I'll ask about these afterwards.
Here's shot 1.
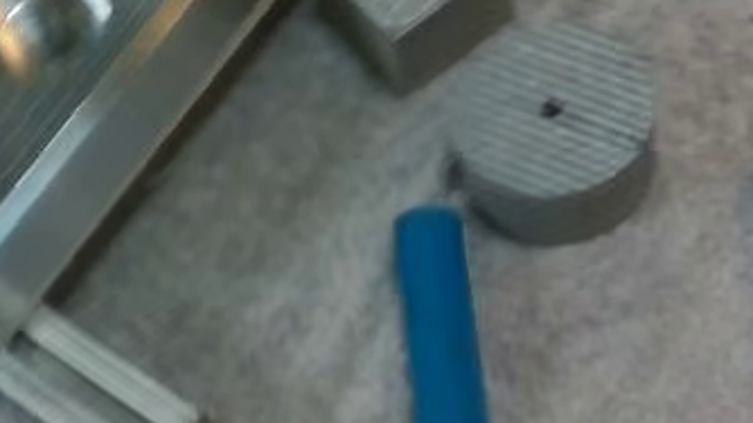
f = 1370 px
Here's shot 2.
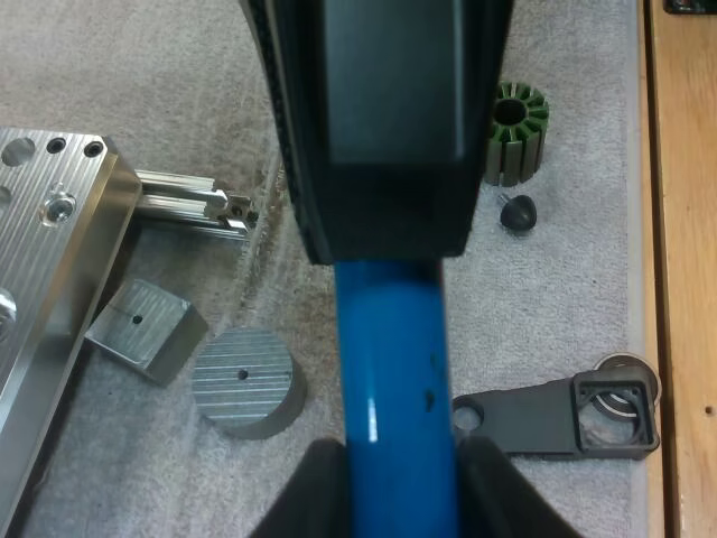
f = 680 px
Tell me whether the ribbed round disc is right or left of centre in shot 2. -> Left.
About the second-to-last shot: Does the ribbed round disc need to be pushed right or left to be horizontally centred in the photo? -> Left.
